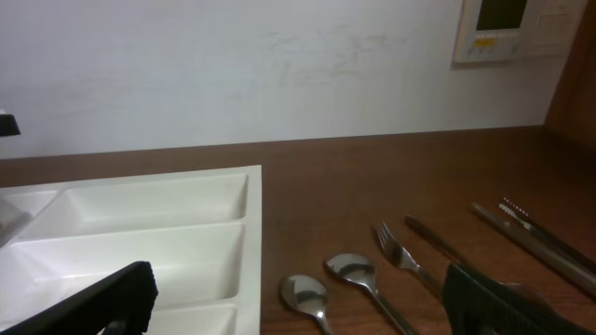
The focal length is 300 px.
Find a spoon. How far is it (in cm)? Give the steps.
Location: (303, 291)
Endpoints: (302, 312), (323, 285)
Size in the image = √((323 - 302)² + (312 - 285)²) = 34 px
True size ≈ 3.4 cm
Depth = focal length × true size / size in the image = 300 × 3.4 / 34 = 30.0 cm
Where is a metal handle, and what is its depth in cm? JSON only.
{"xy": [387, 307], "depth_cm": 27.3}
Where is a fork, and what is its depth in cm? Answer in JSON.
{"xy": [396, 254], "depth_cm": 33.0}
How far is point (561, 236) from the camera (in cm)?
34.8
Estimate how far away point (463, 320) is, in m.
0.084
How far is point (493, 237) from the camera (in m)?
0.351
